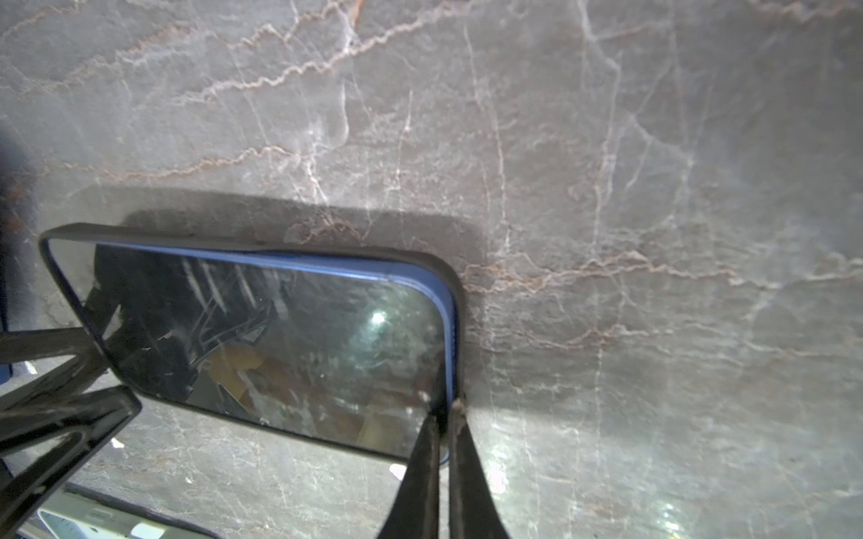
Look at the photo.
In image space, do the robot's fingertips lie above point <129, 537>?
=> yes
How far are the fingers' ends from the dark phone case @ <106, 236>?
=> 5.1 in
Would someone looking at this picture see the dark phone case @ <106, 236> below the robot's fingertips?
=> no
